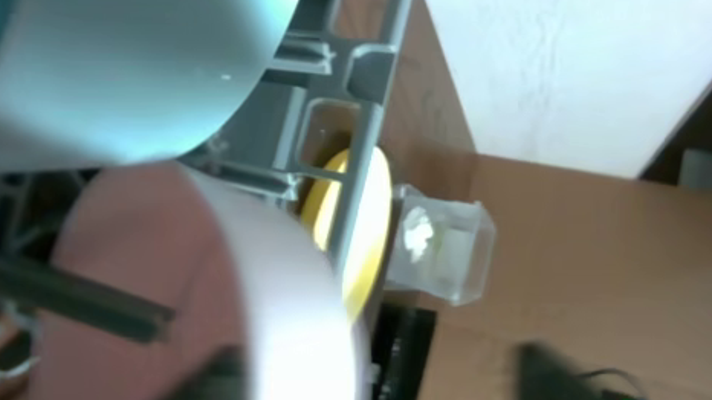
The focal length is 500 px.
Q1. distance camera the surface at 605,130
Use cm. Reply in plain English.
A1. About 87 centimetres from the camera.

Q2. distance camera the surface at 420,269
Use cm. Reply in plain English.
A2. About 72 centimetres from the camera.

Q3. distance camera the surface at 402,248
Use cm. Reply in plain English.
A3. About 67 centimetres from the camera.

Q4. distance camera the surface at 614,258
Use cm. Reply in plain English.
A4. About 106 centimetres from the camera.

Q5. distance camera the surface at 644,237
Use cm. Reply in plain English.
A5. About 105 centimetres from the camera.

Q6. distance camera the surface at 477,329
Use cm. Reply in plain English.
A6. About 112 centimetres from the camera.

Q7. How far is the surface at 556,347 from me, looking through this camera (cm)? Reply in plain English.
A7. That's 106 centimetres.

